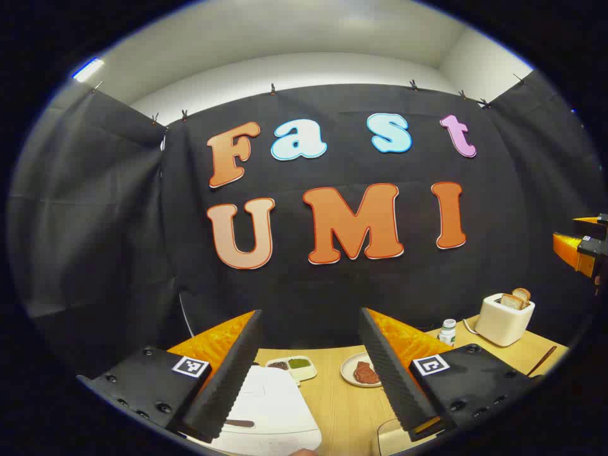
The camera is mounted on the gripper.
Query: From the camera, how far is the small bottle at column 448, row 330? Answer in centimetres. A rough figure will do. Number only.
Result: 35
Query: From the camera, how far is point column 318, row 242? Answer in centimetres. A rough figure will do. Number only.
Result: 74
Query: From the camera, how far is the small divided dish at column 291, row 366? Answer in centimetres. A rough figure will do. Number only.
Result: 55
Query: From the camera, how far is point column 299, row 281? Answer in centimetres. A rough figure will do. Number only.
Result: 75
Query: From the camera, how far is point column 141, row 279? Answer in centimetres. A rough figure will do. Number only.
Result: 67
